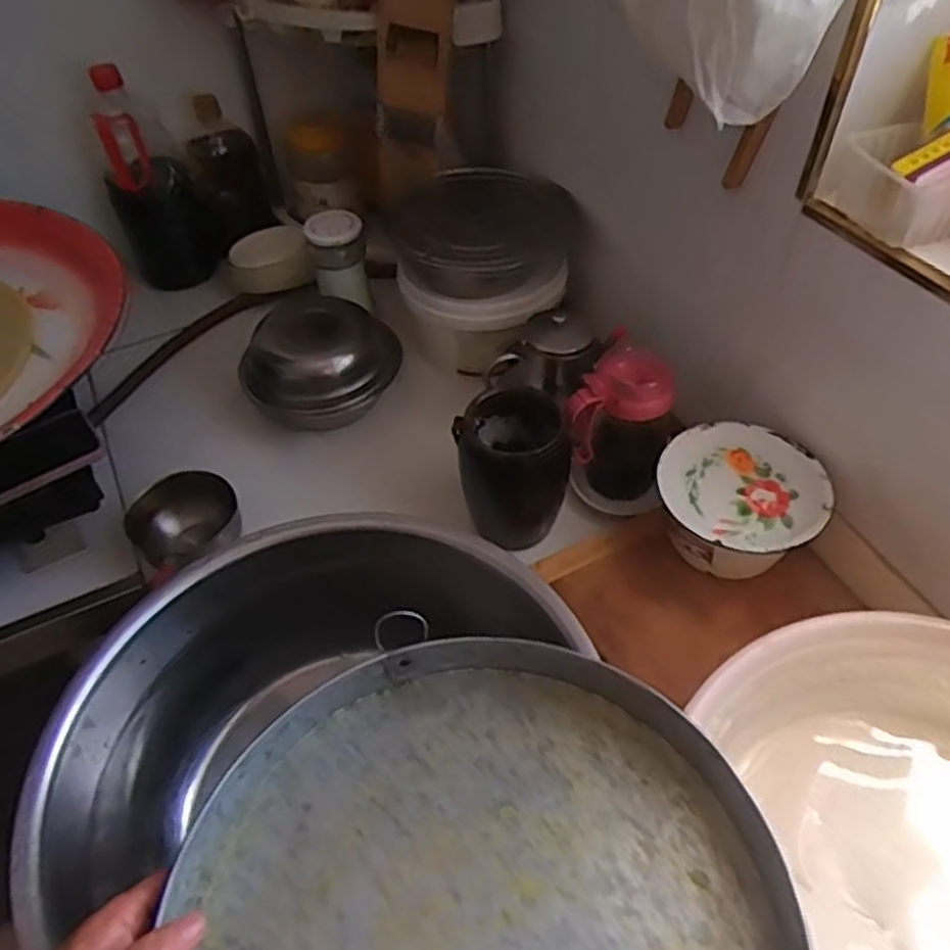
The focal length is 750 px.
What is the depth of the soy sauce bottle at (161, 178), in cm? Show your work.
Opposite edges: (94, 63), (193, 287)
Actual size: about 32.8 cm
Size in pixels = sqrt((193 - 94)^2 + (287 - 63)^2) = 245 px
Distance from the camera = focal length * actual size / size in pixels = 750 * 32.8 / 245 = 100.4 cm
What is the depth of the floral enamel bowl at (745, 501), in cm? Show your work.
Opposite edges: (660, 498), (834, 498)
Actual size: about 16.3 cm
Size in pixels = 834 - 660 = 174 px
Distance from the camera = focal length * actual size / size in pixels = 750 * 16.3 / 174 = 70.3 cm
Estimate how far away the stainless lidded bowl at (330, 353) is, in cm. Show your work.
Opposite edges: (258, 322), (377, 401)
Actual size: about 16.7 cm
Size in pixels = sqrt((377 - 258)^2 + (401 - 322)^2) = 143 px
Distance from the camera = focal length * actual size / size in pixels = 750 * 16.7 / 143 = 87.6 cm
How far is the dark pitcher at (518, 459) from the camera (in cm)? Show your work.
Opposite edges: (513, 388), (513, 551)
Actual size: about 16.4 cm
Size in pixels = 551 - 388 = 163 px
Distance from the camera = focal length * actual size / size in pixels = 750 * 16.4 / 163 = 75.5 cm
